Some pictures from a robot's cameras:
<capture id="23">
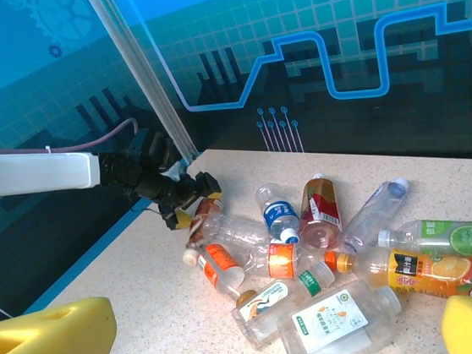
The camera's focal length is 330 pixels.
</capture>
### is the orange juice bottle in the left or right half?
right

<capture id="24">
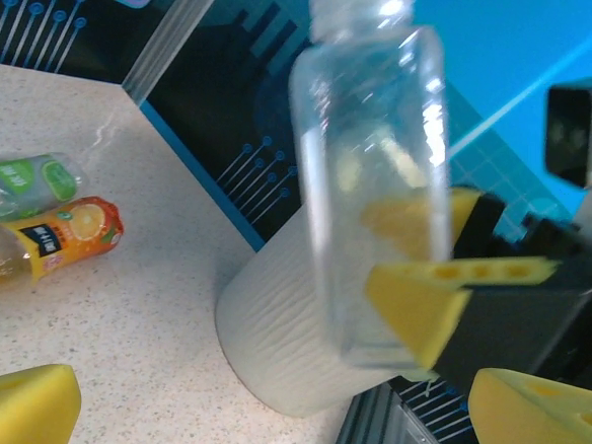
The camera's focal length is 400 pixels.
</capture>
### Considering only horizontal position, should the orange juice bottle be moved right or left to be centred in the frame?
right

